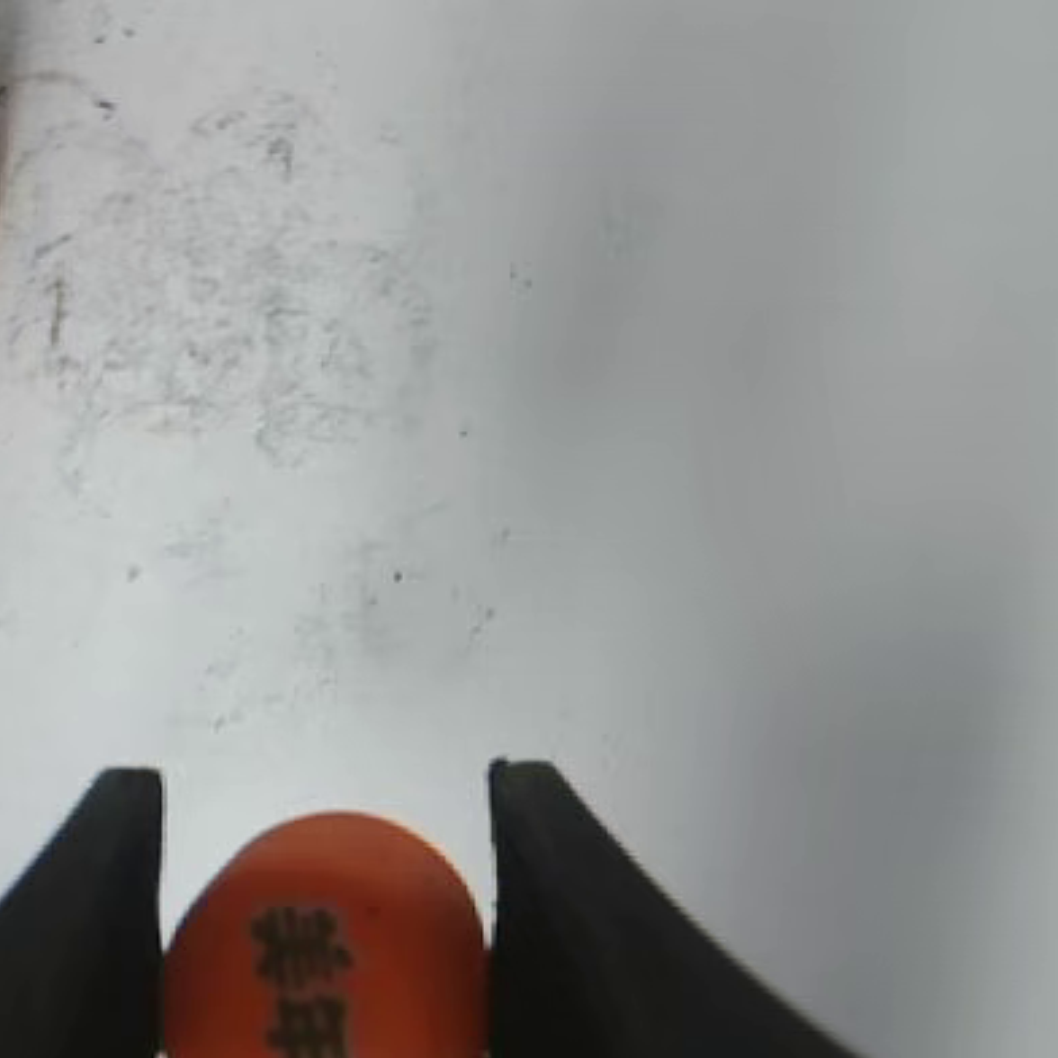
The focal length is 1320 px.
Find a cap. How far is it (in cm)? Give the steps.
Pixel: (325, 994)
Edge pixels: (163, 999), (489, 999)
Size in the image = 489 - 163 = 326 px
Actual size ≈ 2.7 cm
Depth = focal length * actual size / size in the image = 1320 * 2.7 / 326 = 10.9 cm
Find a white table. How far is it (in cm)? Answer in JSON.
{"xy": [770, 408], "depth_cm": 22.7}
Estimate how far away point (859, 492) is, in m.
0.227
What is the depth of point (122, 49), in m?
0.235
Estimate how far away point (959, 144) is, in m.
0.220
